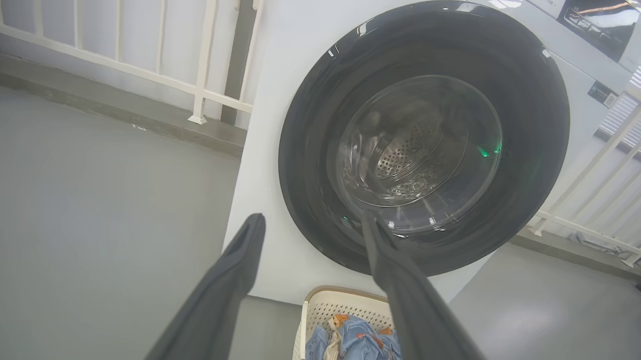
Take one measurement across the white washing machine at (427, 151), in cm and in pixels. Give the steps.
True span ≈ 62.6 cm
Endpoints: (243, 151), (578, 151)
Span in pixels = 578 - 243 = 335 px
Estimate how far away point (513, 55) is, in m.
0.325
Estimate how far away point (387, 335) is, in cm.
57.1
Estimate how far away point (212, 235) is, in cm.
74.8
